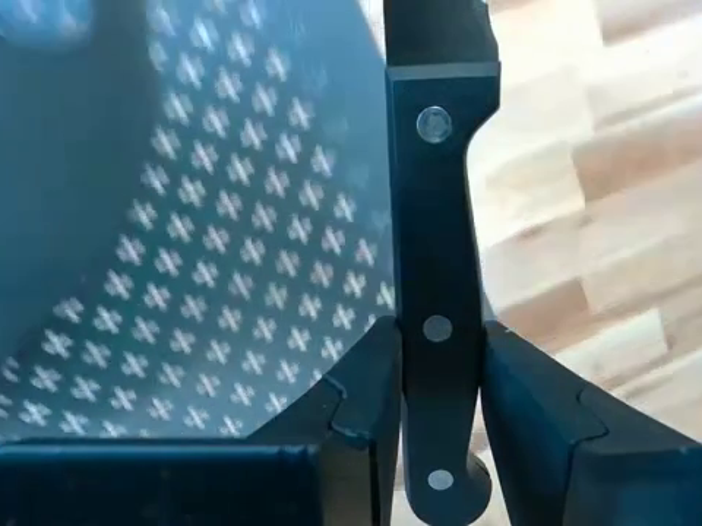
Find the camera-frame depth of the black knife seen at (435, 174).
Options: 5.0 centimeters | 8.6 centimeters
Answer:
8.6 centimeters
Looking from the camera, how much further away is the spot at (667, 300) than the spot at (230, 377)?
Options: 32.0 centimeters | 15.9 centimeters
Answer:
15.9 centimeters
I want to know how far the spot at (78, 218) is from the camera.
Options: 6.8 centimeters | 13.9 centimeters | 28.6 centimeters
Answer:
13.9 centimeters
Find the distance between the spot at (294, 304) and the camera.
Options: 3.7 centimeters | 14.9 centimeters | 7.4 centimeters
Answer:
14.9 centimeters
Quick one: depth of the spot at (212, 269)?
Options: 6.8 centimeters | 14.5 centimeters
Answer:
14.5 centimeters
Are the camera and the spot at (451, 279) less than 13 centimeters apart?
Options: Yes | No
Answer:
Yes
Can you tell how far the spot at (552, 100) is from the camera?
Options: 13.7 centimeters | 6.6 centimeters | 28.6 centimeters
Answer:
28.6 centimeters
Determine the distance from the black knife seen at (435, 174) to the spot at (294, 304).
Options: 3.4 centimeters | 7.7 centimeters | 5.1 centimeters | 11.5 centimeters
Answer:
7.7 centimeters
